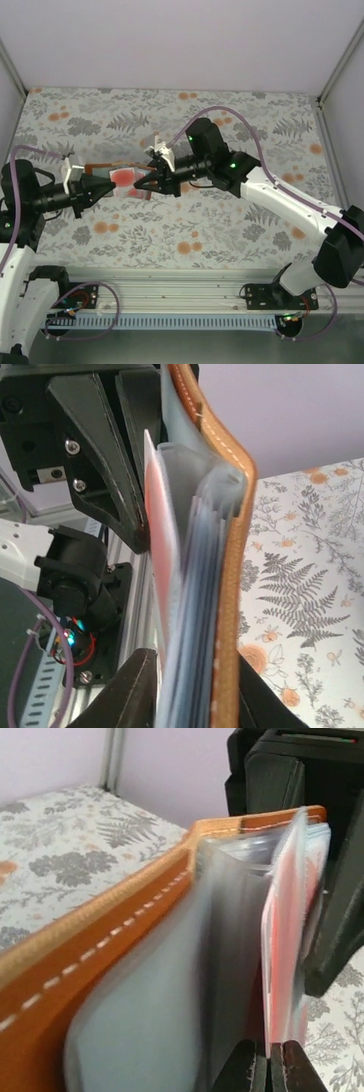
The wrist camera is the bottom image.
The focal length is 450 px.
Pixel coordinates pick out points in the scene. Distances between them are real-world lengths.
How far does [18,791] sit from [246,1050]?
2.729ft

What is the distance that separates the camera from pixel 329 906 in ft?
0.433

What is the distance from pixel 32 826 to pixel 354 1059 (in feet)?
1.956

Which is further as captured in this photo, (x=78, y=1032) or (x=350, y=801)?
(x=350, y=801)

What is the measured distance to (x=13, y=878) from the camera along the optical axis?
0.640 m

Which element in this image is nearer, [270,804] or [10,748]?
[270,804]

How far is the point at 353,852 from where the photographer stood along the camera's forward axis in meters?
0.137

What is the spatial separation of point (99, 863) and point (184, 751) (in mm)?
329

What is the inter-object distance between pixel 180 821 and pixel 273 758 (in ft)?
2.668

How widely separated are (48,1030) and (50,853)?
66.5 centimetres

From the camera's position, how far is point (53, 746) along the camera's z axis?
841 millimetres

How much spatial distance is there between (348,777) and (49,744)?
771mm

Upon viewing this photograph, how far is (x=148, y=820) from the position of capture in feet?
2.871

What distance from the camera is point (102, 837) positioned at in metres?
0.784

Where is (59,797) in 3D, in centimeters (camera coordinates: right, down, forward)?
(-22.0, -20.7, 87.4)

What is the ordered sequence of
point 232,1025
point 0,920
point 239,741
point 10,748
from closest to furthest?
point 232,1025 → point 239,741 → point 0,920 → point 10,748

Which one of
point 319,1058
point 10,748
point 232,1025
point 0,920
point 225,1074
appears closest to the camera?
point 225,1074

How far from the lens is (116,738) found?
0.949 m

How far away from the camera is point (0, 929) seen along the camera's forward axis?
1.822 ft

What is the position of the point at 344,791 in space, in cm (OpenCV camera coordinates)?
(6.2, -4.5, 16.2)

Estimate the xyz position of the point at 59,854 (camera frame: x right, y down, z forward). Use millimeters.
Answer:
(-179, -83, 712)

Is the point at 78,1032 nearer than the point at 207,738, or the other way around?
the point at 78,1032

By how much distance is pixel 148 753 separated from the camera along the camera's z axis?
3.081ft
